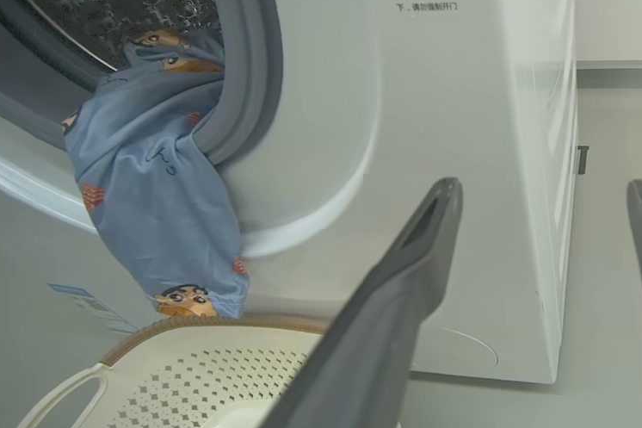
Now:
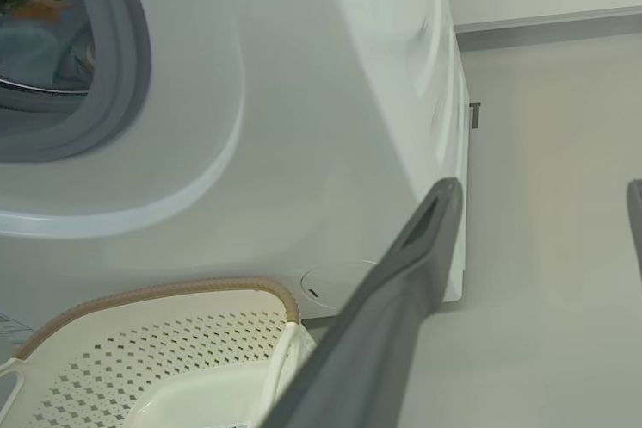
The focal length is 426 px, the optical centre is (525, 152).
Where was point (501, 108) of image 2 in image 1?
[610, 155]
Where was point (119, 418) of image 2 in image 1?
out of view
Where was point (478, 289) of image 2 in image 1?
[571, 372]
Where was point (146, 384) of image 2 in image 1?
[219, 404]
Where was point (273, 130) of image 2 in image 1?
[396, 183]
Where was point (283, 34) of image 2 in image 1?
[432, 82]
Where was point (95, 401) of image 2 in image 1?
[169, 416]
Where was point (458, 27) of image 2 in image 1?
[578, 64]
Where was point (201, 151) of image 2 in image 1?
[315, 190]
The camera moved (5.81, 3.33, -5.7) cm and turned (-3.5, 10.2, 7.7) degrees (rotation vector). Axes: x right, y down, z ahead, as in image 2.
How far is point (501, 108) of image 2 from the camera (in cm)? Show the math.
Match in image 1: (610, 155)
Lens distortion: small
Corrected for the turn = (610, 155) rotated by (3.5, -10.2, -7.7) degrees = (531, 123)
Parallax in x = 531 - 501 = 30 px
Pixels from centre = 531 - 525 = 6 px
Depth = (focal length * move right - pixels from centre * move ahead) / parallax = (426 * 5.81 - 6 * (-5.7)) / 30 = (2475.06 - (-34.2)) / 30 = 2509.26 / 30 = 83.6 cm
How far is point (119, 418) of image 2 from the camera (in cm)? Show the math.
Match in image 1: out of view, so can't triangulate
Depth: about 44.4 cm
